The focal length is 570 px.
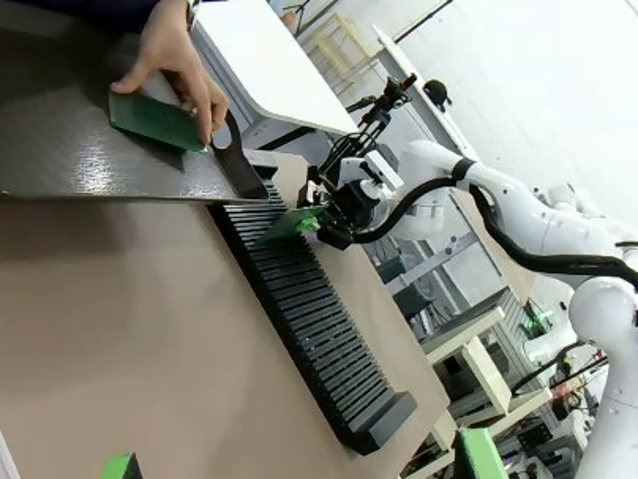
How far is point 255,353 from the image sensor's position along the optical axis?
2.288 ft

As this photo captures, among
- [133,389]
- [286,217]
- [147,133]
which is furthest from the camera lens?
[286,217]

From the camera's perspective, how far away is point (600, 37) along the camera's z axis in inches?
119.56

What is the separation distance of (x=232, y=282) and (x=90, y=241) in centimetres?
22.0

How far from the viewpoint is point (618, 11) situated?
2.97 meters

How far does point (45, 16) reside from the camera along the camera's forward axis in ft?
1.88

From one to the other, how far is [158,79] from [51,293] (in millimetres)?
327

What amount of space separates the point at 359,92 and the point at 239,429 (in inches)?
126.28

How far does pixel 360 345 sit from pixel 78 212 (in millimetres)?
487

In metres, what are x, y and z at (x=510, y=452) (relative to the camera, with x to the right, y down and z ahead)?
(0.966, 1.033, 2.593)

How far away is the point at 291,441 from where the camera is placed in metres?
0.65

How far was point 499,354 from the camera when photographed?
235.5 centimetres

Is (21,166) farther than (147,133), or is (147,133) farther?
(147,133)

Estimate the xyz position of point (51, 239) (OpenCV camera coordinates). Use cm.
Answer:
(-26.9, -0.4, 53.5)

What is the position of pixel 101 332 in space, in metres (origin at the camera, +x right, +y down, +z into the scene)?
(-0.210, 0.088, 0.522)

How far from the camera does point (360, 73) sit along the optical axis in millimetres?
3522

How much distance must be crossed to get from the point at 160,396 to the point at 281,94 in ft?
3.31

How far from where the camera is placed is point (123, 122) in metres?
0.58

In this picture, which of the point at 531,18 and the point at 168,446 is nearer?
the point at 168,446

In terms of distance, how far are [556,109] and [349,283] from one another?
2720 millimetres

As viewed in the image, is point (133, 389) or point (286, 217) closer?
point (133, 389)

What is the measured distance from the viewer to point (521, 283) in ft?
8.29

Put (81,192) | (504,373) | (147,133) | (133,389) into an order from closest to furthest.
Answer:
(81,192), (133,389), (147,133), (504,373)
